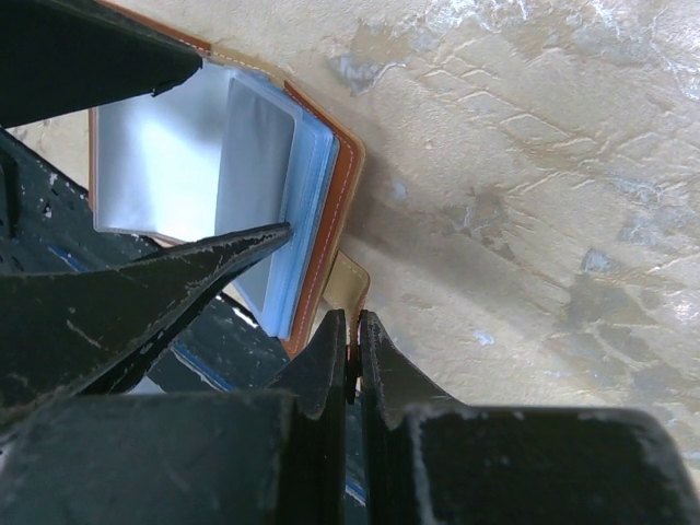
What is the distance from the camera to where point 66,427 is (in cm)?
3.2

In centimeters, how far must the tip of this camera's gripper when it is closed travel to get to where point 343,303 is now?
0.9

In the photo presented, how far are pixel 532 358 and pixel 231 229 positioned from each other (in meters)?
0.14

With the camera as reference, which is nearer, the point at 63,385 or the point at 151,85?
the point at 63,385

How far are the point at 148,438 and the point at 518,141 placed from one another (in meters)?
0.14

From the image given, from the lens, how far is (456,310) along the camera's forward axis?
18.0 cm

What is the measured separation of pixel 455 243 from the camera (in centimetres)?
16.9

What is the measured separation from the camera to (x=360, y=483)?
248 millimetres

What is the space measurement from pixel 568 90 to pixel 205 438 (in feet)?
0.47

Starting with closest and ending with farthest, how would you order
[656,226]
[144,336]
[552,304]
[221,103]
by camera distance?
[144,336], [656,226], [552,304], [221,103]

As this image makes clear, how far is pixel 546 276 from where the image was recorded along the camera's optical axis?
0.16 meters

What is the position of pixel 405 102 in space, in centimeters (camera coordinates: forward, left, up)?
(15.7, -1.7, 6.1)

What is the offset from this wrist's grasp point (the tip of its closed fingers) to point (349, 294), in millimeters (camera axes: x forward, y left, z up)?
(4, 2, 9)

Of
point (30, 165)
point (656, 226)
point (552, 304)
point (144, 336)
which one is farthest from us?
point (30, 165)

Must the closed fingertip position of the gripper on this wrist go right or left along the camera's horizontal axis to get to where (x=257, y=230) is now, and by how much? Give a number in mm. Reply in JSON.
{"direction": "left", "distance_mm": 30}

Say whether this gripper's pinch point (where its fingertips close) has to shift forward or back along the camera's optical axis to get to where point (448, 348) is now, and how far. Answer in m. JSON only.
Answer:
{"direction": "forward", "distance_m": 0.040}

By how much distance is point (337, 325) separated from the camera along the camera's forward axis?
12.5 cm

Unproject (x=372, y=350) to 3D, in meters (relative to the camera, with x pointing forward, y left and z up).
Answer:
(0.104, -0.003, -0.020)

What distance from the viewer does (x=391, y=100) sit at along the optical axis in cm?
15.9

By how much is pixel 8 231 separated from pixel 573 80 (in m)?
0.39

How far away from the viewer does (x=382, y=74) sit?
157 mm

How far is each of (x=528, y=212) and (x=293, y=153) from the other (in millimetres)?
85

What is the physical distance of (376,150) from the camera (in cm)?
16.9

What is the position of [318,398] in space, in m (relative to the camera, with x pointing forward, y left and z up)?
(0.075, 0.007, -0.023)

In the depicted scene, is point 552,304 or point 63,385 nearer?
point 63,385

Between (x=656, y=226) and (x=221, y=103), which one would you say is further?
(x=221, y=103)

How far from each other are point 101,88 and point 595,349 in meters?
0.20
